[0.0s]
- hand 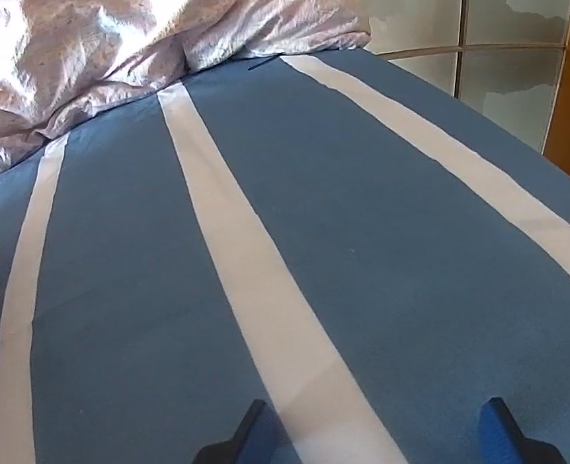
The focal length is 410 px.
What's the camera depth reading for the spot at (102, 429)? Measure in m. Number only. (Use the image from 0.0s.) 0.119
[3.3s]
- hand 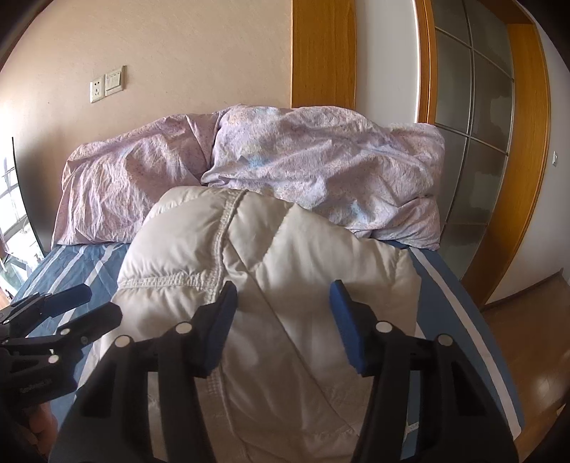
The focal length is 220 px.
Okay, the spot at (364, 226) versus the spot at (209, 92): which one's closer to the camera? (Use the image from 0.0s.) spot at (364, 226)
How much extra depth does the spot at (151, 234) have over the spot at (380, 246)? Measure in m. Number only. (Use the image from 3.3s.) 0.023
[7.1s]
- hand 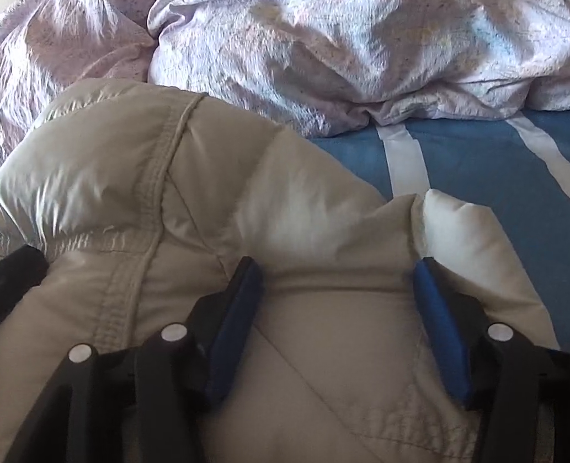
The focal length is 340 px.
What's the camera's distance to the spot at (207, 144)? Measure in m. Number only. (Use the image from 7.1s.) 0.127
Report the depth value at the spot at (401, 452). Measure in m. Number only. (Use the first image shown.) 0.094
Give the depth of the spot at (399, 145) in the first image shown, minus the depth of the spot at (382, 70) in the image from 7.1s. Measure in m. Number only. -0.034
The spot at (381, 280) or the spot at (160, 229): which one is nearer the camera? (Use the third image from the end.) spot at (381, 280)
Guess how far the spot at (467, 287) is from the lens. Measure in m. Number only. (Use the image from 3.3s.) 1.080
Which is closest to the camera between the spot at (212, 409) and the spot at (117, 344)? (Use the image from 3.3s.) spot at (117, 344)
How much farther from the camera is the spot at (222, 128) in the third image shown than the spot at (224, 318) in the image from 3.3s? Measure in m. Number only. 0.037
